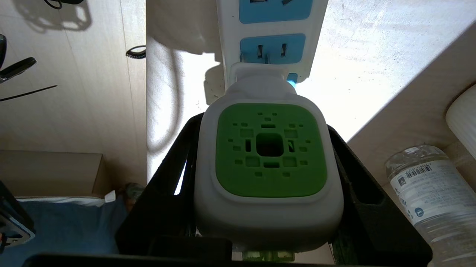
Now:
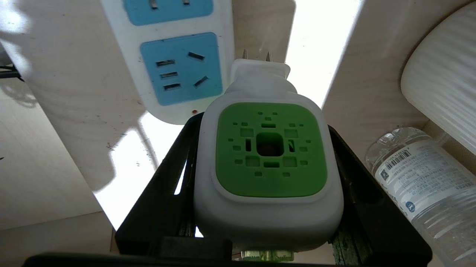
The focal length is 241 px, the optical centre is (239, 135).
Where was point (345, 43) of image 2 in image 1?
[425, 65]
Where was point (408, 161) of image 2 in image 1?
[428, 174]
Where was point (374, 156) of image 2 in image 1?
[396, 164]
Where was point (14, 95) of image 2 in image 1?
[27, 15]
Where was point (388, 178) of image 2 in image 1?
[405, 185]
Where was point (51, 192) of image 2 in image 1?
[44, 124]
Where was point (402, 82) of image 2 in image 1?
[451, 107]
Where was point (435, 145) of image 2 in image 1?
[452, 166]
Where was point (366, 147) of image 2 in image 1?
[390, 154]
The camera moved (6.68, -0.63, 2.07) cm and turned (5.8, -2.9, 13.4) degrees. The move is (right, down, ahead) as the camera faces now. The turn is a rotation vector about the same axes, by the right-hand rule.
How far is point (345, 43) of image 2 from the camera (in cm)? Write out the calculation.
In image 1: (425, 65)
Lens distortion: small
Corrected for the turn = (425, 65) rotated by (-5.8, 2.9, -13.4) degrees = (420, 46)
Parallax in x = 420 - 345 = 75 px
Pixels from centre = 420 - 239 = 181 px
Depth = (focal length × move right - pixels from centre × move ahead) / parallax = (241 × 6.68 - 181 × 2.07) / 75 = (1609.88 - 374.67) / 75 = 1235.21 / 75 = 16.5 cm
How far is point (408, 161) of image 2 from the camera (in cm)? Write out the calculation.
In image 1: (428, 174)
Lens distortion: small
Corrected for the turn = (428, 174) rotated by (-5.8, 2.9, -13.4) degrees = (458, 152)
Parallax in x = 458 - 408 = 50 px
Pixels from centre = 458 - 239 = 219 px
Depth = (focal length × move right - pixels from centre × move ahead) / parallax = (241 × 6.68 - 219 × 2.07) / 50 = (1609.88 - 453.33) / 50 = 1156.55 / 50 = 23.1 cm
